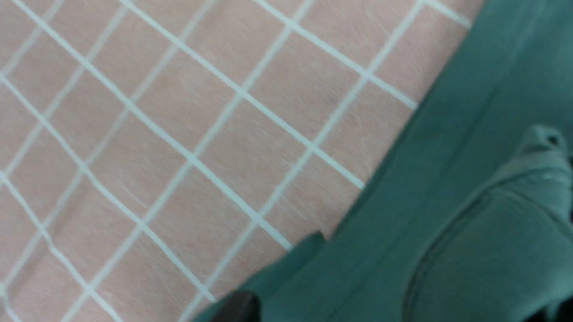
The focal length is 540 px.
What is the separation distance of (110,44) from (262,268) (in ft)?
0.493

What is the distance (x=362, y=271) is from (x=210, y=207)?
0.258 feet

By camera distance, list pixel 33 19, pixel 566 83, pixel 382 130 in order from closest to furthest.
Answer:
1. pixel 566 83
2. pixel 382 130
3. pixel 33 19

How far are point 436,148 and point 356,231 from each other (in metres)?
0.043

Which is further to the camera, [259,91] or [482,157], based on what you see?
[259,91]

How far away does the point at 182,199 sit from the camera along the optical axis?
245mm

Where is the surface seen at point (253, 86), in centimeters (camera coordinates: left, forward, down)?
(1.4, 24.6, -3.3)

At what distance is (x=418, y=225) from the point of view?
0.622ft

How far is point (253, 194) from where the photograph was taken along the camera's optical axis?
231mm

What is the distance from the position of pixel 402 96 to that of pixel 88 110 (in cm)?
16.3

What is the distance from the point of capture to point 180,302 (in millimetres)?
231

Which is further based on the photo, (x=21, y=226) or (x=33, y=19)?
(x=33, y=19)

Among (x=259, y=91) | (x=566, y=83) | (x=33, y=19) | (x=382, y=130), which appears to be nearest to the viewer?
(x=566, y=83)

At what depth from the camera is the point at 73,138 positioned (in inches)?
11.17

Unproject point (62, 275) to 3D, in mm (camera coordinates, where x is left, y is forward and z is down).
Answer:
(106, 261, 54)

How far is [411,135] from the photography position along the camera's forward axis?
0.666 ft

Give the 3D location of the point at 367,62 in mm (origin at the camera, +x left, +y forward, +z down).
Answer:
(-34, 226, -41)

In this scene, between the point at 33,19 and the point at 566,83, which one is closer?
the point at 566,83

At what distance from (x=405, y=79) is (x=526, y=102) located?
48 mm

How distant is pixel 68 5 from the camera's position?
0.313 metres

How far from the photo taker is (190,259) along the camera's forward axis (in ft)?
0.769

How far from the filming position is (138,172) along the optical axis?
26.0 cm

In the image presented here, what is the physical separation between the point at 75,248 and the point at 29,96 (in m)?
0.096
